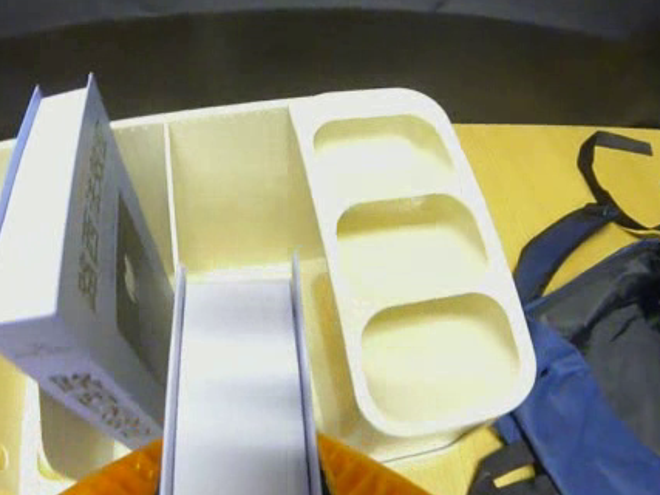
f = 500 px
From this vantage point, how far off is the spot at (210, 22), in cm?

~44.0 cm

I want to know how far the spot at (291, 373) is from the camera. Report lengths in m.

~0.146 m

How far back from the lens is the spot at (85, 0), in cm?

~39.4 cm

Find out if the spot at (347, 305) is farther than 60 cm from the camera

no

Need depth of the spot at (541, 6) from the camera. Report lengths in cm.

~44.7 cm

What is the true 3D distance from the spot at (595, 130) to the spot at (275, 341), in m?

~0.663 m

